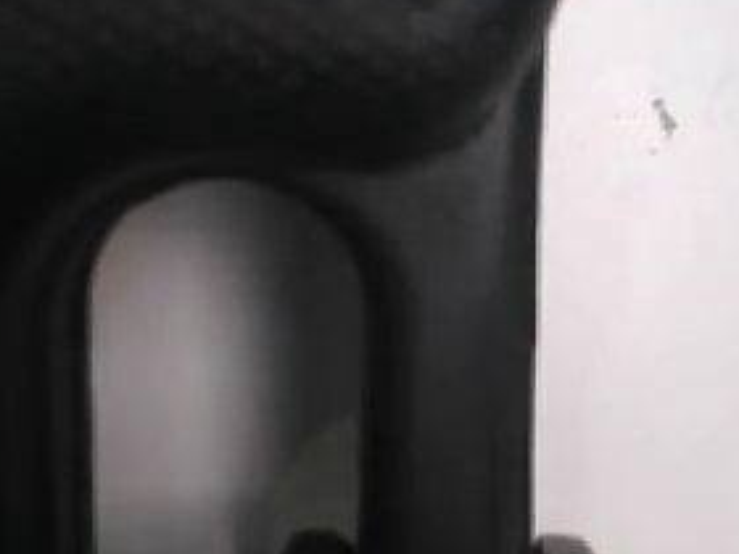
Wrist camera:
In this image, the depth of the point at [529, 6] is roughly 9.2 centimetres.
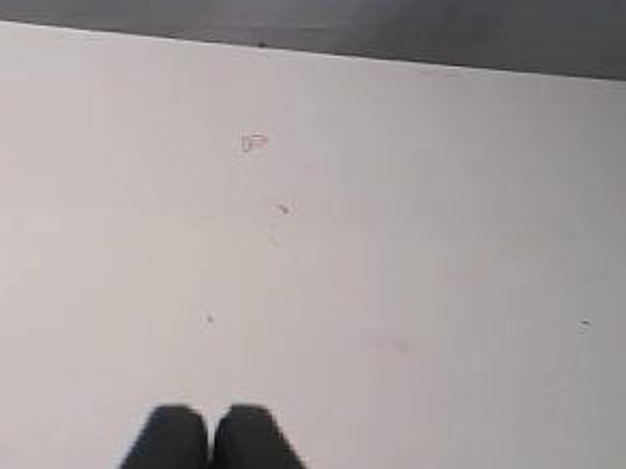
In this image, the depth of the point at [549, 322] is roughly 48.1 centimetres.
